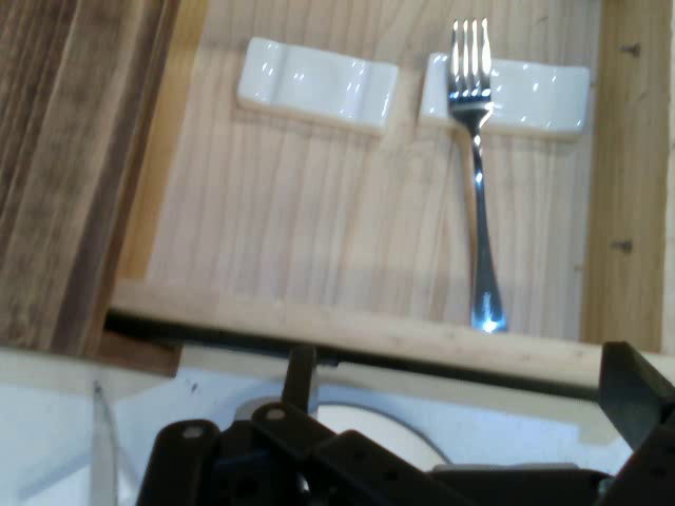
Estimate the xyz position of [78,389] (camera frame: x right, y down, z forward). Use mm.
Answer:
(-174, 92, 432)

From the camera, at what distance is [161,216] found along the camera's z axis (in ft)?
1.42

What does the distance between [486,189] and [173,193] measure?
0.21m

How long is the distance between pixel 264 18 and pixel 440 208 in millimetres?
190

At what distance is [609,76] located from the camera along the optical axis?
418mm

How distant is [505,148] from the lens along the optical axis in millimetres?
423

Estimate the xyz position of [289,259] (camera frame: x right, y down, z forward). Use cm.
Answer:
(-3.2, 0.5, 41.8)

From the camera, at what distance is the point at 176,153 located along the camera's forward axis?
442mm

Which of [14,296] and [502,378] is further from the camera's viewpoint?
[502,378]

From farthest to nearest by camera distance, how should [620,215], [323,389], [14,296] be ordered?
[323,389], [620,215], [14,296]

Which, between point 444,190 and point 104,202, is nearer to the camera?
point 104,202

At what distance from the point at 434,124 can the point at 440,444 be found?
0.680 feet

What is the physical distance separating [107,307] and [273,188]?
0.497 feet

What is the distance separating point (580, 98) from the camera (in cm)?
40.8

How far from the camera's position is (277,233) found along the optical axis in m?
0.42

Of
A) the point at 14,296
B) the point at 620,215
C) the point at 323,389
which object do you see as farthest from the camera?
the point at 323,389

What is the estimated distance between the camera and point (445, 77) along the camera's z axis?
0.42 m

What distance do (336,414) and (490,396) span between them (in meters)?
0.10

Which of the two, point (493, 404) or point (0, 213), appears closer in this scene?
point (0, 213)

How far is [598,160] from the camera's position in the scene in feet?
1.35

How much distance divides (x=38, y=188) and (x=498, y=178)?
0.895 ft

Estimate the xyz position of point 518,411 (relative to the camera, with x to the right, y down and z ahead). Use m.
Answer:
(0.113, 0.100, 0.402)

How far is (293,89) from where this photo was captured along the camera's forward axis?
0.43 meters
